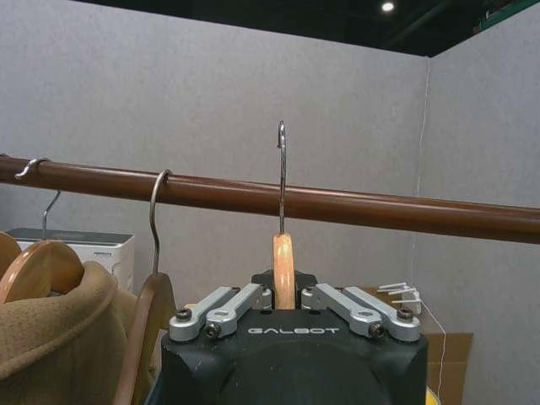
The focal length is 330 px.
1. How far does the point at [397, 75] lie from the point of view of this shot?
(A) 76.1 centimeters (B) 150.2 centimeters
B
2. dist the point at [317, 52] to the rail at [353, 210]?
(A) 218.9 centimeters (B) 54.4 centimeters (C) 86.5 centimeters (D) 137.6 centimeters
D
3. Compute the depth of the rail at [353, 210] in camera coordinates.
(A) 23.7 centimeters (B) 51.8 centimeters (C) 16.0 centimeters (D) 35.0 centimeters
A
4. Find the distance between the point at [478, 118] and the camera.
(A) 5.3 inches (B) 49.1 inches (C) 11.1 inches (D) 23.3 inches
B
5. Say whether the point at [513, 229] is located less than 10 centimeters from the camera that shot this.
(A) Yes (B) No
B
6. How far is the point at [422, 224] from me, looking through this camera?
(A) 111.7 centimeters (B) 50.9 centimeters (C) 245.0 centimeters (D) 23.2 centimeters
D
